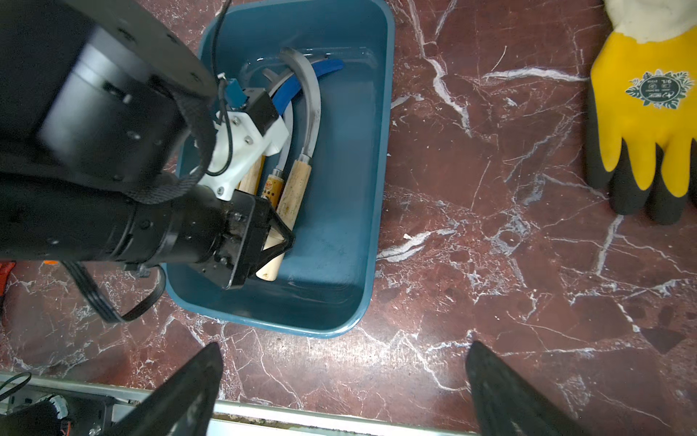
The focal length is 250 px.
1. distance left right from fingers to the shallow dark teal plastic tray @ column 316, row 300?
34 mm to the left
2. What forward distance along the tool axis separates the fingertips from the shallow dark teal plastic tray?
164 mm
